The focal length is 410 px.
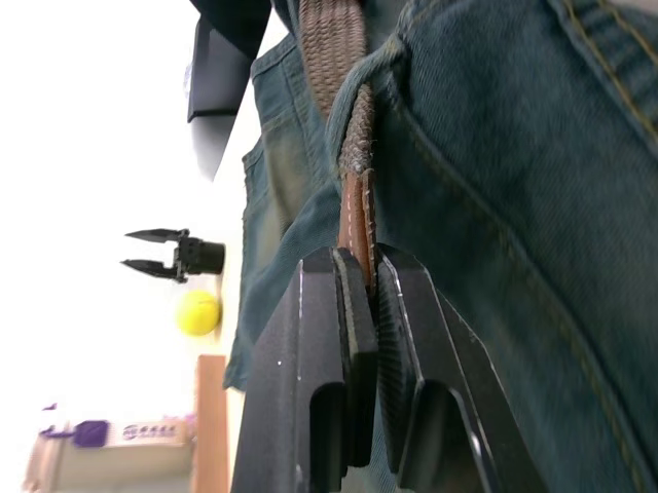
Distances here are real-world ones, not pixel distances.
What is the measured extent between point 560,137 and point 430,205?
0.04 meters

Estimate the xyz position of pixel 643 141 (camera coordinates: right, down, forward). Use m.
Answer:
(0.064, -0.021, 0.081)

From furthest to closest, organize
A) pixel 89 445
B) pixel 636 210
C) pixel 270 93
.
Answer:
1. pixel 89 445
2. pixel 270 93
3. pixel 636 210

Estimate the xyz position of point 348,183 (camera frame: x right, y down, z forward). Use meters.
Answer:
(0.005, -0.014, 0.092)

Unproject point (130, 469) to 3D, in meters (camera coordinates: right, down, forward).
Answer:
(-0.233, 0.264, 0.471)

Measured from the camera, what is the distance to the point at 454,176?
0.10m

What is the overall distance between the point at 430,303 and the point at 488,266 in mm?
44

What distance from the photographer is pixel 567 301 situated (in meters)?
0.09

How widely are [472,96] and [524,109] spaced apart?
1.3 cm

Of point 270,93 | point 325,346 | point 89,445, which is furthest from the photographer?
point 89,445

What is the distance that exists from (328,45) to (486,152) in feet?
0.30

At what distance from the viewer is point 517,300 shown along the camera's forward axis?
100mm

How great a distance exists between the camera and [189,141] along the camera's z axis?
2.847ft

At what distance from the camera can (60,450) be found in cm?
44.4

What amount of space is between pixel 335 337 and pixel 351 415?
0.01 m

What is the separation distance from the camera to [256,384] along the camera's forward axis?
0.06 meters

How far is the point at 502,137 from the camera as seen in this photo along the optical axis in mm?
98

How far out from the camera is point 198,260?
57.2 cm

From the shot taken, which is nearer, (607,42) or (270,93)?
(607,42)

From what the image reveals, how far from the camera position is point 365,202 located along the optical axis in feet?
0.29

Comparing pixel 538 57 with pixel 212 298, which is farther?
pixel 212 298

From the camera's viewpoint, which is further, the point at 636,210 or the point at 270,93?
the point at 270,93

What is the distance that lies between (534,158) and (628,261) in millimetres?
30
